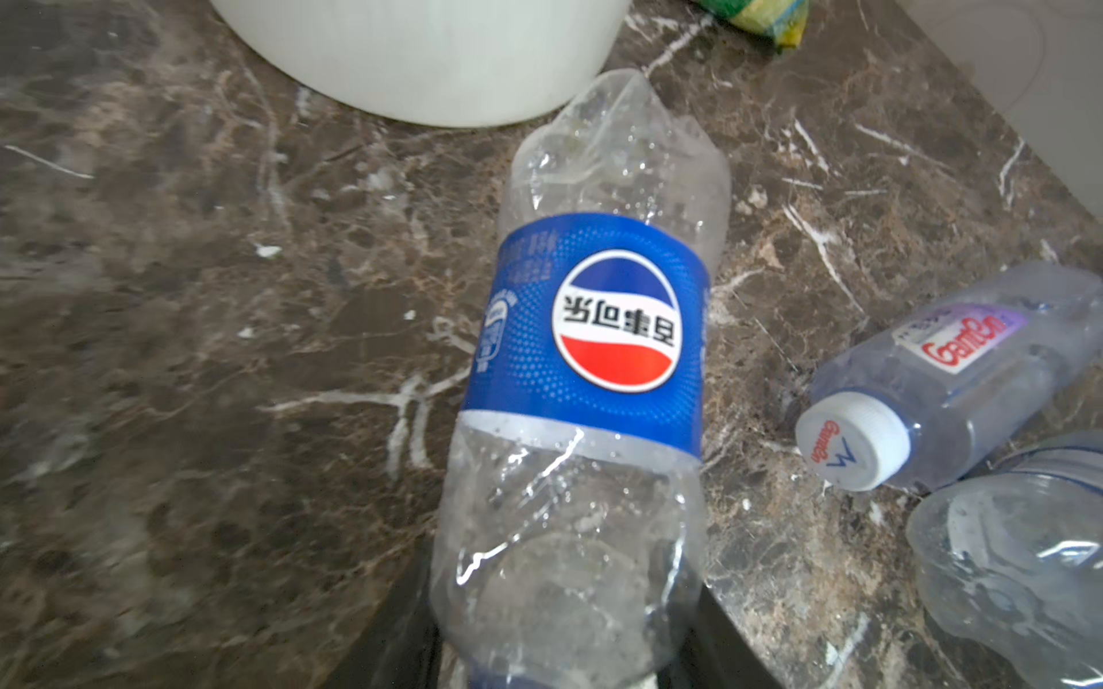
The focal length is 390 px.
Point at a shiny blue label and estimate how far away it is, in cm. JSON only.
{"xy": [592, 340], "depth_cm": 7.2}
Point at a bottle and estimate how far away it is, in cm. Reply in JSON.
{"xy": [569, 551], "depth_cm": 6.4}
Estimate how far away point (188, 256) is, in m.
0.14
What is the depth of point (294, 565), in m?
0.12
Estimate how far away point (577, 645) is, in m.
0.06
